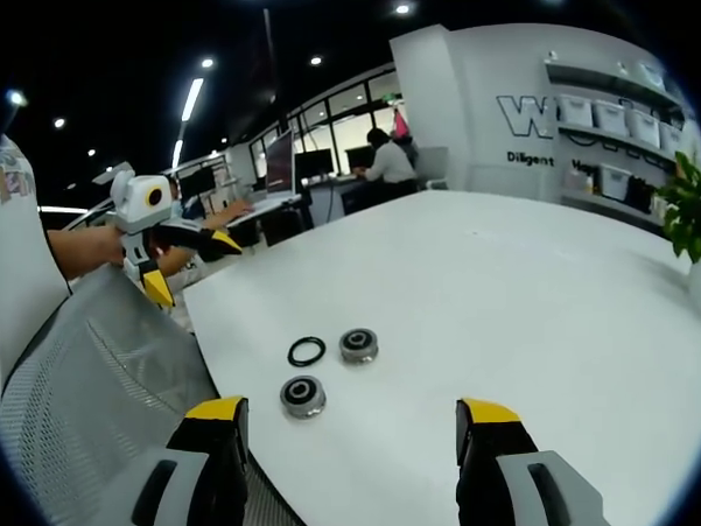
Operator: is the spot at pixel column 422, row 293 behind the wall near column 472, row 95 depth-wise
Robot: No
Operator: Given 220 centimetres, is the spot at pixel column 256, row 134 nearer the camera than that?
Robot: No
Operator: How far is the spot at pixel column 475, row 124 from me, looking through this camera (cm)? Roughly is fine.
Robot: 175 centimetres
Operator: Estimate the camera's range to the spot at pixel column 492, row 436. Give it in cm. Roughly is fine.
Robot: 6 centimetres
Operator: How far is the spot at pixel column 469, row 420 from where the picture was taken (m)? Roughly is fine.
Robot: 0.07 metres
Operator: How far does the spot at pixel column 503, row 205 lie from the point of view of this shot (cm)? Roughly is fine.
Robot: 75 centimetres
